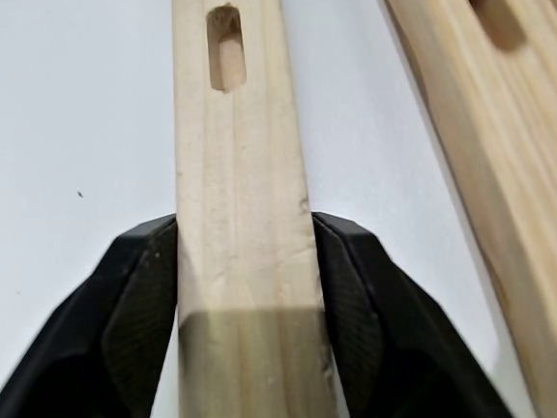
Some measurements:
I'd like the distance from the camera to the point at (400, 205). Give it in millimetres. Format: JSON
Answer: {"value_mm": 108}
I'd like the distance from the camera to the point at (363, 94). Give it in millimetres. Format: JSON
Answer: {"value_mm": 122}
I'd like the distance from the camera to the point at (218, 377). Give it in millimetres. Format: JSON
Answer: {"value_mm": 71}
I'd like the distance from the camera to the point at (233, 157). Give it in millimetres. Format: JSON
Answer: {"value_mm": 89}
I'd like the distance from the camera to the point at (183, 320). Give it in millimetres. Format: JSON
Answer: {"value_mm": 75}
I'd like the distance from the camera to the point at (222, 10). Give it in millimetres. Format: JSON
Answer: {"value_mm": 104}
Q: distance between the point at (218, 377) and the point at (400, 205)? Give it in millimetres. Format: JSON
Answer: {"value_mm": 82}
